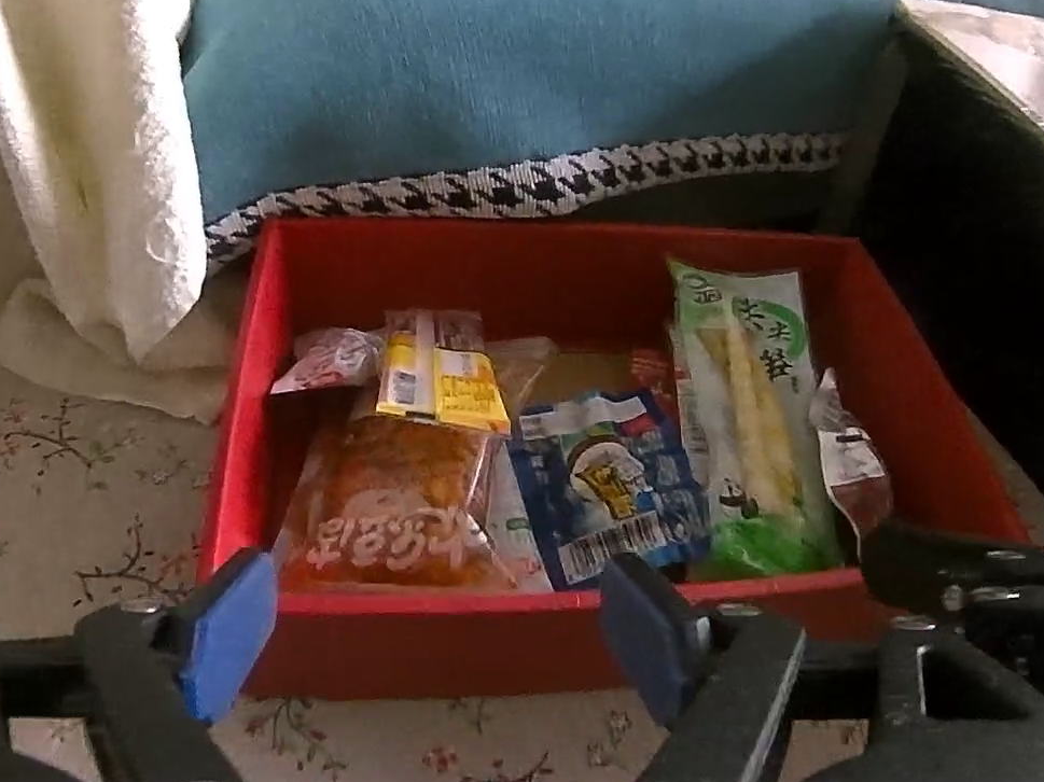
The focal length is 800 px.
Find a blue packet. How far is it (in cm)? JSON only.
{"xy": [601, 466], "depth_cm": 31.0}
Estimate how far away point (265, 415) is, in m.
0.30
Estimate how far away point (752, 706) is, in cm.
7.5
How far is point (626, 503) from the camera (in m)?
0.29
